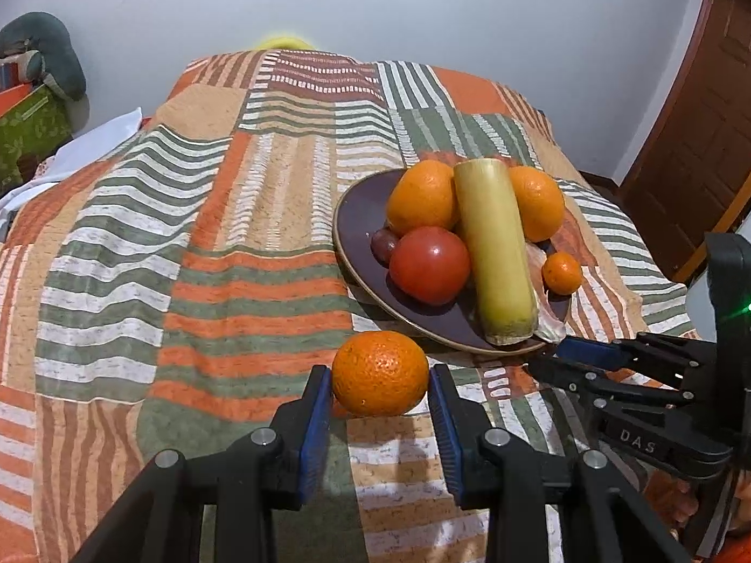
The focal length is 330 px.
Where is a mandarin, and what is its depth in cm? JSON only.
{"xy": [380, 374], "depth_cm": 10.7}
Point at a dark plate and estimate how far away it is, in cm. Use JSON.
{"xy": [360, 212], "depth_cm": 24.8}
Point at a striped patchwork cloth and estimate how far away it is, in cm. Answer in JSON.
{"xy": [193, 266], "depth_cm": 19.4}
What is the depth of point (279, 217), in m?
0.240
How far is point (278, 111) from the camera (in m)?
0.346
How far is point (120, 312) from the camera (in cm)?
15.2
